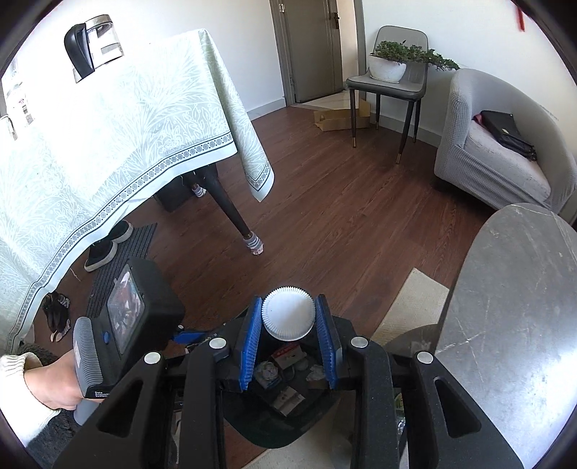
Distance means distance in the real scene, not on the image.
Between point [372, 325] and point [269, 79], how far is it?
Best guess: 208.9 cm.
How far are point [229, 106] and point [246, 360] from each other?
Looks like 44.1 cm.
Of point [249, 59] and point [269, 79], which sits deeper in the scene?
Probably point [269, 79].
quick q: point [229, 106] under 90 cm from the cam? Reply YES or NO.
YES
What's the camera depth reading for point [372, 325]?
Maybe 58.7 cm.
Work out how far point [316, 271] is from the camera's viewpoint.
Approximately 73.1 cm.
